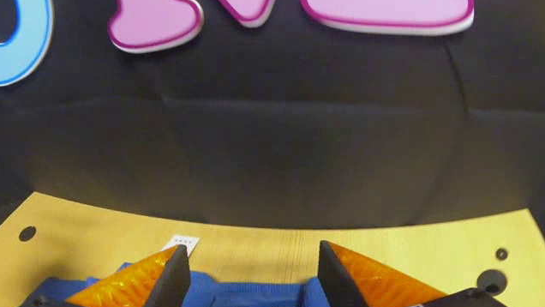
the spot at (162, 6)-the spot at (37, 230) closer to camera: The spot at (162, 6)
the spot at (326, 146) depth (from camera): 11.6 inches
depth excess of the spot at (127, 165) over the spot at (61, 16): 6.2 inches
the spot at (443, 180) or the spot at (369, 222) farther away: The spot at (369, 222)
